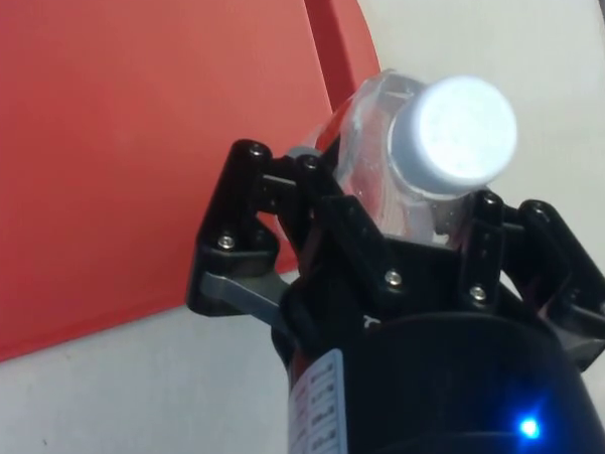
**Need depth of point (592, 209) from the camera.
Options: 102.5 centimetres | 53.1 centimetres | 27.5 centimetres**
53.1 centimetres

**How far does point (173, 113) lie from the point of view of this shot?
Options: 25.4 centimetres | 45.9 centimetres | 83.1 centimetres | 150.5 centimetres**
45.9 centimetres

**the camera and point (552, 155) less than 100 centimetres apart?
Options: No | Yes**
Yes

